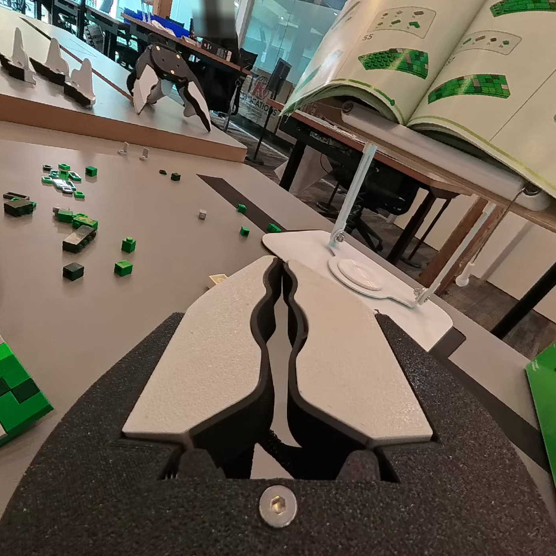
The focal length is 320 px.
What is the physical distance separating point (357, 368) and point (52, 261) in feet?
0.787

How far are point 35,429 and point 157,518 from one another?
0.132m

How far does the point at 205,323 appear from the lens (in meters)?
0.091

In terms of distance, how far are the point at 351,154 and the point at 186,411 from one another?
2.000m

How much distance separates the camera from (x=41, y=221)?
0.266 meters

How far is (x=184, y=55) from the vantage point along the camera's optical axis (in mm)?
2872

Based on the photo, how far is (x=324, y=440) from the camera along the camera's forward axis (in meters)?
0.069

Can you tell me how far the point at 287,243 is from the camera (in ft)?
1.328

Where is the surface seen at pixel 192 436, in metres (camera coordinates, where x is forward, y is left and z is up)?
(0.062, 0.017, -0.031)

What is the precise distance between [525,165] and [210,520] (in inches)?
11.86

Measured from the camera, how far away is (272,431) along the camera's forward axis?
0.181 metres

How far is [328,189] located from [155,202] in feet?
12.515

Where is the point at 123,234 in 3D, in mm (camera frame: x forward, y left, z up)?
(294, 140, 39)

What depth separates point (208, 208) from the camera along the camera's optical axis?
1.364 ft

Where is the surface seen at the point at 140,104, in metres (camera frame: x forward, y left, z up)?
(0.559, 0.235, 0.296)

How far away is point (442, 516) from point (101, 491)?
5.6 cm

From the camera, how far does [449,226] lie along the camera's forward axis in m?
3.497

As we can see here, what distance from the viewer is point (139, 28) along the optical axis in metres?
3.116
